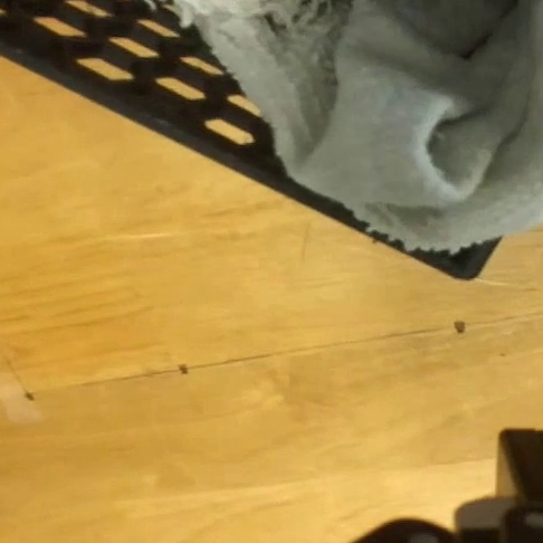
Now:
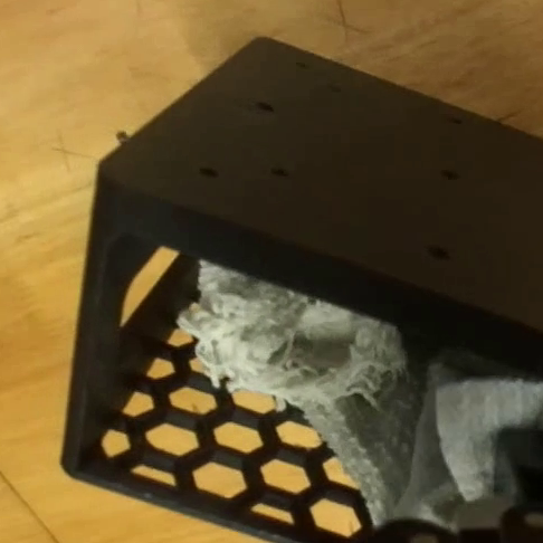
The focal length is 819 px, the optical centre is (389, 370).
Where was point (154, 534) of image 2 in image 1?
[57, 275]
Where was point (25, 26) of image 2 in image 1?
out of view
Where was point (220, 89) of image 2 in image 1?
out of view
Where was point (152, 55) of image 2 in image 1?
out of view
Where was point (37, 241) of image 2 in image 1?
out of view
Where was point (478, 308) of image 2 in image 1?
out of view
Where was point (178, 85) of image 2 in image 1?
out of view
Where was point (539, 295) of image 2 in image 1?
out of view
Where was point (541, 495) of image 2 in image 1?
on the gripper
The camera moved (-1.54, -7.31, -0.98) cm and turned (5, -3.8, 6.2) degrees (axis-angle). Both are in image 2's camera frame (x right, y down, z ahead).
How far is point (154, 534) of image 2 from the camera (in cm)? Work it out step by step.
In image 1: (57, 275)
Lens distortion: small
Corrected for the turn = (57, 275) rotated by (-5, 3.8, -6.2) degrees = (116, 381)
Parallax in y = 381 - 534 = -153 px
Pixels from centre = 381 - 370 = 11 px
Depth = (focal length · move down - pixels from centre · move ahead) / parallax = (819 · (-7.31) - 11 · (-0.98)) / (-153) = (-5986.89 - (-10.78)) / (-153) = -5976.11 / (-153) = 39.1 cm
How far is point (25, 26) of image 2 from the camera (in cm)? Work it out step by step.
In image 1: out of view, so can't triangulate
Estimated depth ≈ 27.2 cm
